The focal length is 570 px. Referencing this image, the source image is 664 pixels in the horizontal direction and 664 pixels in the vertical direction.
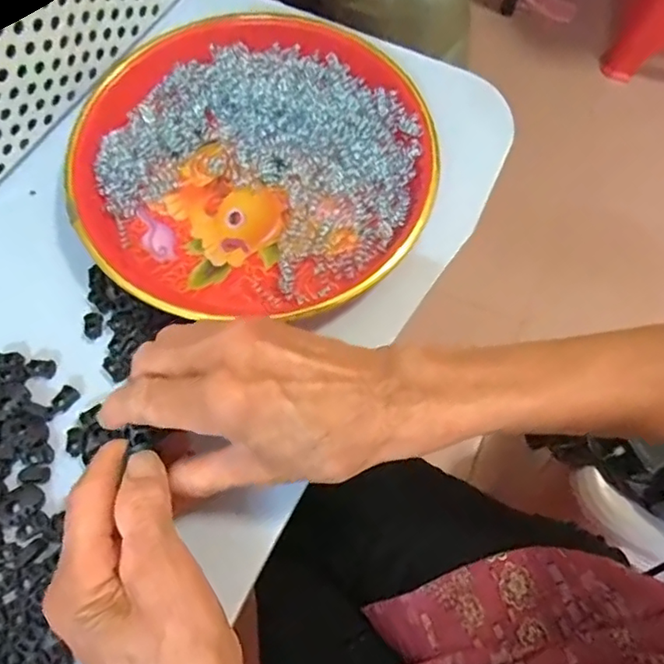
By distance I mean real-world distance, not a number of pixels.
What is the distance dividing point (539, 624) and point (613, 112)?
1470 mm

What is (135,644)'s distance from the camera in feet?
0.72

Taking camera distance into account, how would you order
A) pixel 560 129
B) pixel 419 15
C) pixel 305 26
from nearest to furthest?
pixel 305 26 < pixel 419 15 < pixel 560 129

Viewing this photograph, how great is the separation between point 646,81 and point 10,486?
1.65m

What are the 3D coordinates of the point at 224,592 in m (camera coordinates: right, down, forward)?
(-0.052, 0.127, 0.280)

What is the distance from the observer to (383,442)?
24.3 centimetres

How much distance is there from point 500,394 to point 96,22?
0.34 m

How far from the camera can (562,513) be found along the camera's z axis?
72.1 cm

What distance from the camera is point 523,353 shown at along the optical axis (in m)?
0.27

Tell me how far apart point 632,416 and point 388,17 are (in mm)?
1156

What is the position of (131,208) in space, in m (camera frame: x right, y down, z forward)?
(-0.126, -0.077, 0.359)

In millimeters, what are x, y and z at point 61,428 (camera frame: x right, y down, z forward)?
(-148, 53, 313)

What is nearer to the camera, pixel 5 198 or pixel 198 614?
pixel 198 614

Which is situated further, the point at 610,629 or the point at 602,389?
the point at 610,629

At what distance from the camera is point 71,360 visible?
0.33m

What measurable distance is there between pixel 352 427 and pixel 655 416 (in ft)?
0.45

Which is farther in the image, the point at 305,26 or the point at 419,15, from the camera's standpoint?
the point at 419,15

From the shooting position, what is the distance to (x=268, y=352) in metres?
0.24

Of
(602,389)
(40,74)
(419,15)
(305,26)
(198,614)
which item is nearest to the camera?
(198,614)

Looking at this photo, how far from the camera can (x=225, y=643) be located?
233mm

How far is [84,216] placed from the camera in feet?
1.11

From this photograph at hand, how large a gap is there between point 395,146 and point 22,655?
0.34 m

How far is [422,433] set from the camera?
24.6 centimetres
